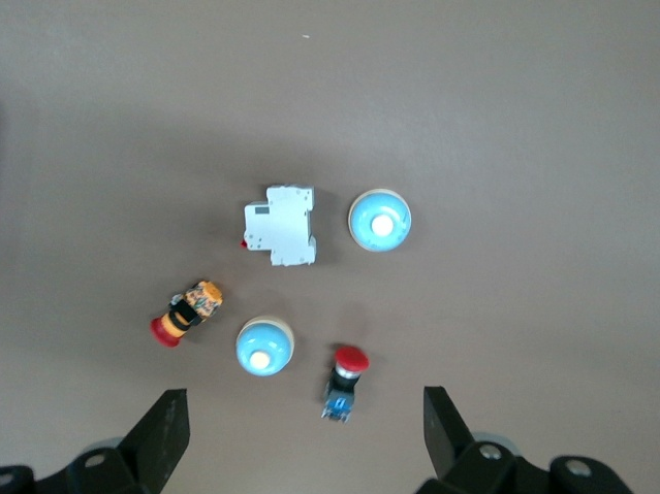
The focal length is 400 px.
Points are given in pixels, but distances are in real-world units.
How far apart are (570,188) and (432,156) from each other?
14.7cm

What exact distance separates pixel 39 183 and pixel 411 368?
0.453 metres

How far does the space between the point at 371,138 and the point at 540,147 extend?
17.0cm

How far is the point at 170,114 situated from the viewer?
0.400m

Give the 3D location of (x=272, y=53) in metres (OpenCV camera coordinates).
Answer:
(-0.056, -0.187, 0.384)

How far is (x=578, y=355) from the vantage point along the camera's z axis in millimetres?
450

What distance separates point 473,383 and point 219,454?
1.059ft

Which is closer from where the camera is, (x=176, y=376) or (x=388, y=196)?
(x=388, y=196)

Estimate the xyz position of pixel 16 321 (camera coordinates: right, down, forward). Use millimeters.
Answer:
(-362, 86, 457)

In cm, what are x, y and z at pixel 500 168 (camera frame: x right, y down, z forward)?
(17.3, -8.0, 40.4)

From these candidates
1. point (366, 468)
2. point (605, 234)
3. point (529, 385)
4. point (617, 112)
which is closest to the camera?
point (617, 112)

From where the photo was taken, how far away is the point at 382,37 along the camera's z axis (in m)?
0.379

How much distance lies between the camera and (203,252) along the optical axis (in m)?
0.433

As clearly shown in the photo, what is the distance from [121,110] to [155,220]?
114 millimetres

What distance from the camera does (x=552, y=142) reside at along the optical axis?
397 mm

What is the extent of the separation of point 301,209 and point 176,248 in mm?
151

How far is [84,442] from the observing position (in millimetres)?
495

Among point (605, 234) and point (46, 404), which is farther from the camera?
point (46, 404)

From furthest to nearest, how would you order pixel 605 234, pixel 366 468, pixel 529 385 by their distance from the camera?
pixel 366 468 > pixel 529 385 > pixel 605 234

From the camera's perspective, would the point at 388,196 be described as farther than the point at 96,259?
No

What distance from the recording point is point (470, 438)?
115 millimetres

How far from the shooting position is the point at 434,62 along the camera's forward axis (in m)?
0.382

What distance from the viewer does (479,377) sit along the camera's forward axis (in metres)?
0.460
